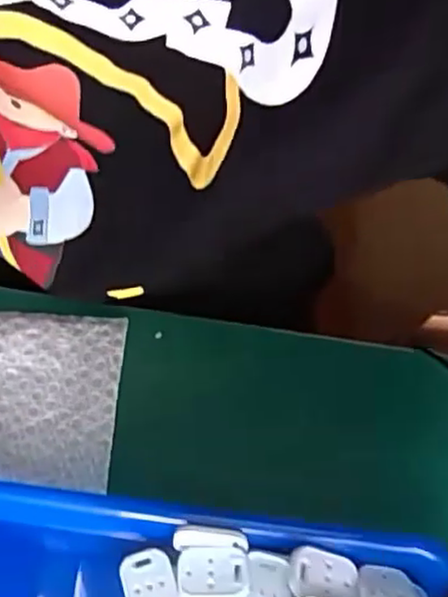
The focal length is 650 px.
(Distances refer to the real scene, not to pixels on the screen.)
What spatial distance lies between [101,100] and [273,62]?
9.7 centimetres

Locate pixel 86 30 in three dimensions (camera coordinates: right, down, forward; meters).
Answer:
(-0.060, -0.111, 0.296)

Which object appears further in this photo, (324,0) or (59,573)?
(59,573)

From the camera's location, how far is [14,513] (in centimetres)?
35.3

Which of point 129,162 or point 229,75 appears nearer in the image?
point 229,75

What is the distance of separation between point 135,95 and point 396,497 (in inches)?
10.38

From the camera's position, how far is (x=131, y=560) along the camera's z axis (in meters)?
0.349

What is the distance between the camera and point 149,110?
33.6 cm

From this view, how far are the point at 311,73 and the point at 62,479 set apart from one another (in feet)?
0.827

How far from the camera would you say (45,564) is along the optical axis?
0.347 meters

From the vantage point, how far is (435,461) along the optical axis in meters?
0.383

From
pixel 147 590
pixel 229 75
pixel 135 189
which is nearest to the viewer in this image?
pixel 229 75

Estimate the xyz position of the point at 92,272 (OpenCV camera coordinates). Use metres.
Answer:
(-0.082, -0.015, 0.408)

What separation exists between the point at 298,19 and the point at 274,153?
52mm

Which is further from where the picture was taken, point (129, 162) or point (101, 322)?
point (101, 322)

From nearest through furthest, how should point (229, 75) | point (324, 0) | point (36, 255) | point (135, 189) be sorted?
point (324, 0), point (229, 75), point (135, 189), point (36, 255)

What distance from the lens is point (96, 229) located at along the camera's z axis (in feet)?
1.285

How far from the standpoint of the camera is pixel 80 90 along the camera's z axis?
331mm

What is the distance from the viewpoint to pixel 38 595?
1.115 feet

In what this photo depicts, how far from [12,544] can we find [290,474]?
0.599 feet

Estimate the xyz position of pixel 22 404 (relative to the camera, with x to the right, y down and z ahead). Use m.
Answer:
(-0.129, 0.067, 0.398)

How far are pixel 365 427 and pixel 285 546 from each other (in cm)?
9.7

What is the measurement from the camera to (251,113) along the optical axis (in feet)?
0.967
